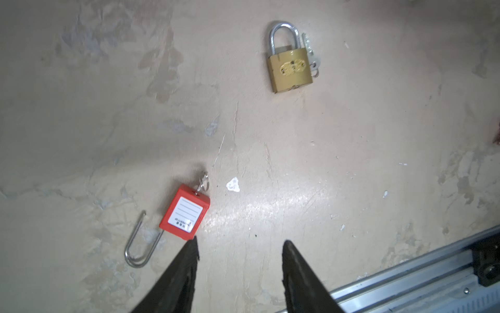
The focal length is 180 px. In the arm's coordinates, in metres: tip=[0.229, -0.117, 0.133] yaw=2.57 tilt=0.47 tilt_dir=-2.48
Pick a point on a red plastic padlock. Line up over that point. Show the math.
Red plastic padlock: pixel (201, 199)
Where the gripper would land: (221, 193)
Error right in the image ≈ -0.023 m
Error up in the image ≈ -0.001 m
Image right, in the arm's axes = (cos(yaw), sin(yaw)) = (cos(2.57), sin(2.57)) = (-0.841, 0.541)
Image up, in the arm's axes = (-sin(yaw), cos(yaw)) = (-0.541, -0.841)
Move = error right × image right + error up × image up = -0.023 × (-0.841, 0.541) + (-0.001) × (-0.541, -0.841) = (0.020, -0.012) m
Goal = tip + move = (0.229, -0.117) + (0.020, -0.012) = (0.249, -0.129) m
Length of the move = √(0.020² + (-0.012)²) = 0.023 m
Lined up to begin with (within 0.02 m)? 0.023 ≥ 0.02, so no
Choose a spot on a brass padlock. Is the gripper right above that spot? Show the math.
Brass padlock: pixel (290, 69)
Where the gripper would land: (221, 193)
Error right in the image ≈ 0.078 m
Error up in the image ≈ 0.137 m
Image right, in the arm's axes = (cos(yaw), sin(yaw)) = (cos(2.57), sin(2.57)) = (-0.841, 0.541)
Image up, in the arm's axes = (-sin(yaw), cos(yaw)) = (-0.541, -0.841)
Move = error right × image right + error up × image up = 0.078 × (-0.841, 0.541) + 0.137 × (-0.541, -0.841) = (-0.140, -0.073) m
Goal = tip + move = (0.229, -0.117) + (-0.140, -0.073) = (0.089, -0.190) m
Length of the move = √((-0.140)² + (-0.073)²) = 0.158 m
Lined up (within 0.02 m)? 0.158 ≥ 0.02, so no
